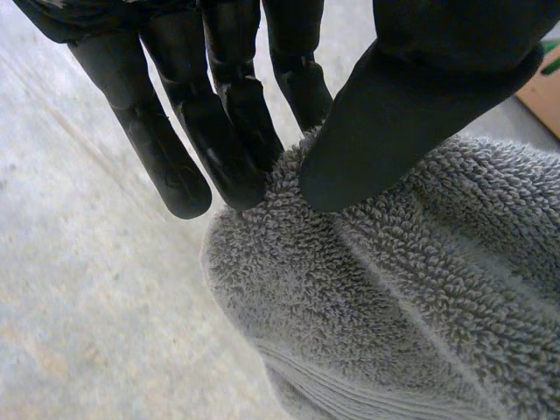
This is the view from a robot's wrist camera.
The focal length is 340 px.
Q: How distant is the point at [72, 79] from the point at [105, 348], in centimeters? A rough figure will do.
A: about 59 cm
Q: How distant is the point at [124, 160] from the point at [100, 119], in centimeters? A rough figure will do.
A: about 11 cm
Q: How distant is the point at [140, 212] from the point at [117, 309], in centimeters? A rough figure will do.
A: about 20 cm
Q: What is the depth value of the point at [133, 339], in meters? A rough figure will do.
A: about 0.65 m
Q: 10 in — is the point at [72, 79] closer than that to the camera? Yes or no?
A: no
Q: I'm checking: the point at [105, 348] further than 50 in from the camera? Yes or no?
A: no
